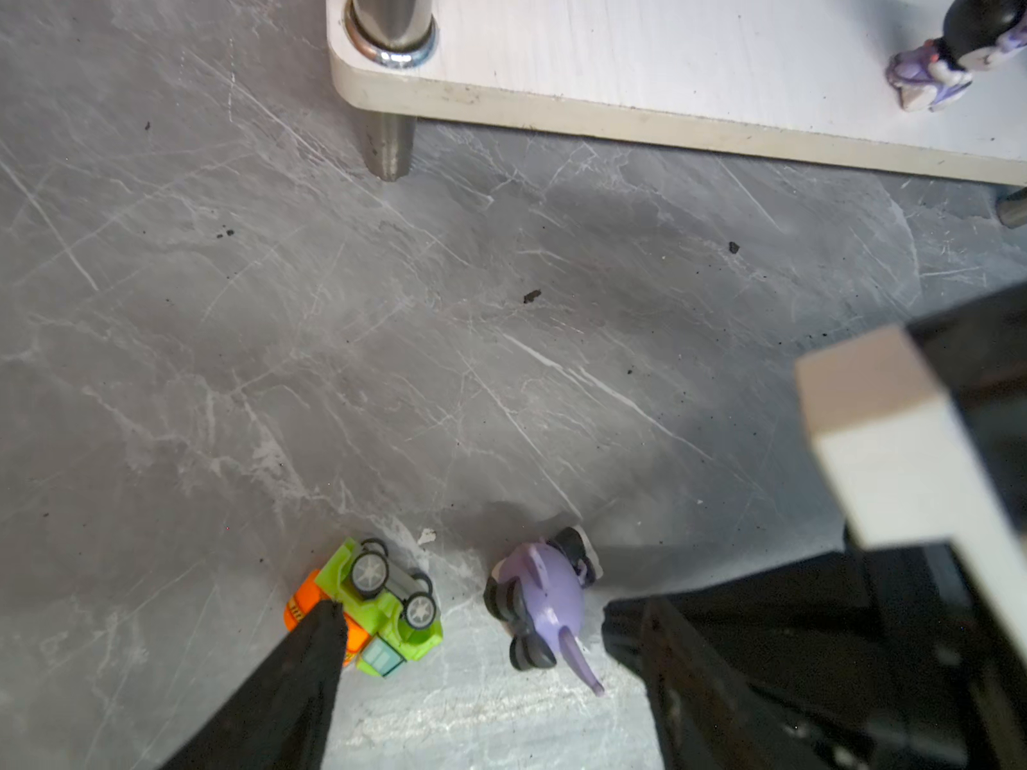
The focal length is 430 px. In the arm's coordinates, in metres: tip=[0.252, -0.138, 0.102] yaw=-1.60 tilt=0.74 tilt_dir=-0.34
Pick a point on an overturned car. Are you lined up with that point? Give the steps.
Overturned car: at (381, 604)
Going straight down, the gripper lands at: (430, 559)
Error right in the picture ≈ -0.020 m
Error up in the picture ≈ -0.009 m
Picture right, in the arm's axes = (cos(yaw), sin(yaw)) = (cos(-1.60), sin(-1.60)) = (-0.029, -1.000)
Picture up, in the arm's axes = (-sin(yaw), cos(yaw)) = (1.000, -0.029)
Move = error right × picture right + error up × picture up = -0.020 × (-0.029, -1.000) + (-0.009) × (1.000, -0.029) = (-0.008, 0.020) m
Goal = tip + move = (0.252, -0.138) + (-0.008, 0.020) = (0.244, -0.118) m
Length of the move = √((-0.008)² + 0.020²) = 0.022 m
Lined up (within 0.02 m)? 0.022 ≥ 0.02, so no
